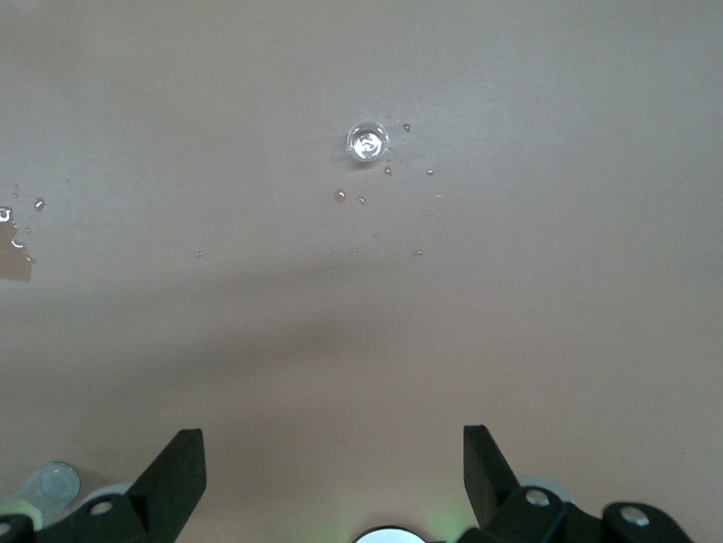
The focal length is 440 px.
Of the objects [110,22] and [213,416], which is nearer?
[110,22]

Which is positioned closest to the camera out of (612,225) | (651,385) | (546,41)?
(546,41)

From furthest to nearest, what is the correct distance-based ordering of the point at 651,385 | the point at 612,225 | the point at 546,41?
the point at 651,385
the point at 612,225
the point at 546,41

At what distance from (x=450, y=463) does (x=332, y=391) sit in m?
0.216

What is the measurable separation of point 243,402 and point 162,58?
0.497 metres

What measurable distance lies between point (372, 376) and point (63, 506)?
0.507 m

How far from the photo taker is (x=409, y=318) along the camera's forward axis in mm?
641

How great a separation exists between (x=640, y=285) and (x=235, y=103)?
617 mm

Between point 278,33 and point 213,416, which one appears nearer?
point 278,33

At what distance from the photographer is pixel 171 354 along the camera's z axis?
0.660 metres

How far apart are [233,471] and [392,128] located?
0.570 meters

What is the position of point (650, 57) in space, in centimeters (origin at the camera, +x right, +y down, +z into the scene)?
(37.5, -27.7, 56.6)

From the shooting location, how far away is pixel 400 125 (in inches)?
23.31

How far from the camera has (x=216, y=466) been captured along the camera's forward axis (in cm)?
69.2

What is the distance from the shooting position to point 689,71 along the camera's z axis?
1.861 ft

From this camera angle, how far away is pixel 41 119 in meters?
0.602

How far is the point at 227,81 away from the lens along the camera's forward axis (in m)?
0.588

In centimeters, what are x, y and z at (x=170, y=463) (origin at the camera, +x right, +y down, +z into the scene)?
(-5.5, 5.5, 12.7)

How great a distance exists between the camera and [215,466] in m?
0.692

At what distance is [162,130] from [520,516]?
639 millimetres

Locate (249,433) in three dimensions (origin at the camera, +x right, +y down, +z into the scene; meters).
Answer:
(-0.173, 0.250, 0.680)

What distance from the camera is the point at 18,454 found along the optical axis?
69.6cm
